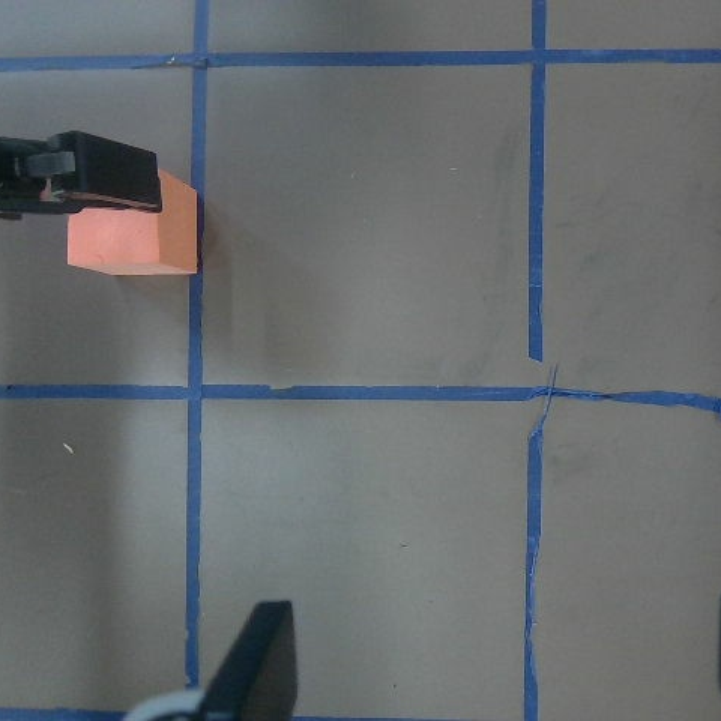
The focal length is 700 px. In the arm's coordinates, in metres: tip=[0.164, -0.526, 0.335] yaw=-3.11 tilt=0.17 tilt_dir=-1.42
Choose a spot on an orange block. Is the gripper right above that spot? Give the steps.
Orange block: at (108, 241)
Spot straight below the gripper: (483, 474)
Error right in the picture ~ -0.230 m
Error up in the picture ~ 0.155 m
Picture right, in the arm's axes = (cos(yaw), sin(yaw)) = (cos(-3.11), sin(-3.11)) = (-1.000, -0.032)
Picture up, in the arm's axes = (-sin(yaw), cos(yaw)) = (0.032, -1.000)
Move = error right * picture right + error up * picture up = -0.230 * (-1.000, -0.032) + 0.155 * (0.032, -1.000) = (0.235, -0.148) m
New position = tip + move = (0.164, -0.526) + (0.235, -0.148) = (0.399, -0.674) m
Distance to move = sqrt(0.235**2 + (-0.148)**2) = 0.278 m
Lined up (within 0.02 m)? 0.278 >= 0.02, so no
